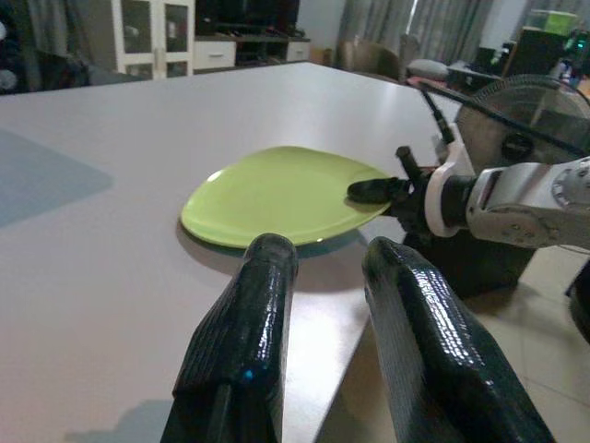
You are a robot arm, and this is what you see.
Between the surface at [208, 266] and the surface at [380, 97], the one lying at greater depth is the surface at [380, 97].
The surface at [487, 206] appears at a camera distance of 30 cm.
Looking through the camera, the surface at [253, 201] is about 40 cm away.
The surface at [131, 210] appears at a camera distance of 37 cm.
